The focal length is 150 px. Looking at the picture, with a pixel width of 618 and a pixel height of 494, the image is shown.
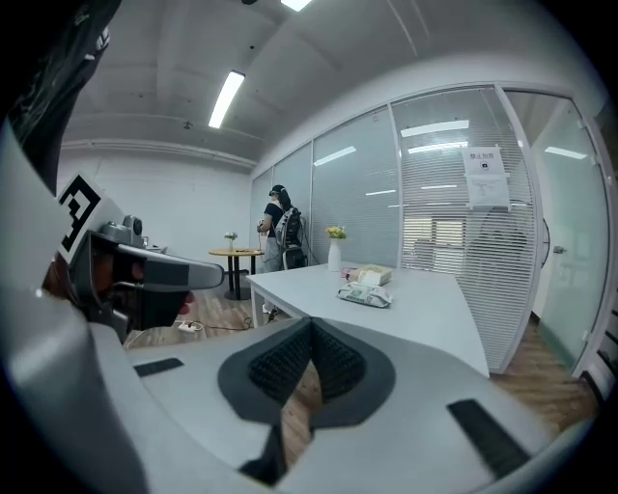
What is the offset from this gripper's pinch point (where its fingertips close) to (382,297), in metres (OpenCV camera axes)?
(0.247, 0.118, 0.343)

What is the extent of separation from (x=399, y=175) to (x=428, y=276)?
85.1 centimetres

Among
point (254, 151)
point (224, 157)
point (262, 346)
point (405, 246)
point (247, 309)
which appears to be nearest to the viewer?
point (262, 346)

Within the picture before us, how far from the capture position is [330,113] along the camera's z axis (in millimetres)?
1586

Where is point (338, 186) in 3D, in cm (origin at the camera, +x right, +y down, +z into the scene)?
(30.0, -67.6, 155.0)

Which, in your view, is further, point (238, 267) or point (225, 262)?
point (225, 262)

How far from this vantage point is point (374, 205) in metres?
1.26

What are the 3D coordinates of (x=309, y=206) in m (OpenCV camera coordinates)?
(-0.029, -0.535, 1.905)

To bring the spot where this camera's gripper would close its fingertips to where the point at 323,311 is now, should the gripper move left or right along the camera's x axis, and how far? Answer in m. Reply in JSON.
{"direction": "right", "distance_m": 0.043}

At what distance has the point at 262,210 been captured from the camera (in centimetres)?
303.1

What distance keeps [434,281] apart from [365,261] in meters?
0.67

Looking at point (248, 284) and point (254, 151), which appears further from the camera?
point (254, 151)

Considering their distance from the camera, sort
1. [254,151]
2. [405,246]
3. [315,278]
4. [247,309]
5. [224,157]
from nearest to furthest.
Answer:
[315,278] → [405,246] → [247,309] → [224,157] → [254,151]

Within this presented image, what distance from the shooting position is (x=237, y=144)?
121.53 inches

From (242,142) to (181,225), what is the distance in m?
2.60

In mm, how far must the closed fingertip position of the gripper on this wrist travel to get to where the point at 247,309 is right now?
2129

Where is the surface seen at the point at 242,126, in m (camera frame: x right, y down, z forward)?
(-1.644, -2.877, 2.713)

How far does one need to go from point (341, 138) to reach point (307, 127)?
2.762 ft

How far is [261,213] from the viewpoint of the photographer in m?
3.06

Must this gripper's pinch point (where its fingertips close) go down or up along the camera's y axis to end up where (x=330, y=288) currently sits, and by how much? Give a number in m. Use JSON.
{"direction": "down", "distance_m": 0.142}

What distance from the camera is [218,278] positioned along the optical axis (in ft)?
0.44

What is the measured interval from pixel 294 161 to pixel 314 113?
850 millimetres

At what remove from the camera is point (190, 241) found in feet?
8.94

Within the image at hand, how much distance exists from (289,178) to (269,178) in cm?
75.9

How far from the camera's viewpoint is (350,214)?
1.46 meters

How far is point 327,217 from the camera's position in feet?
5.50

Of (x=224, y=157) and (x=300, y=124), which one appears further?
(x=224, y=157)
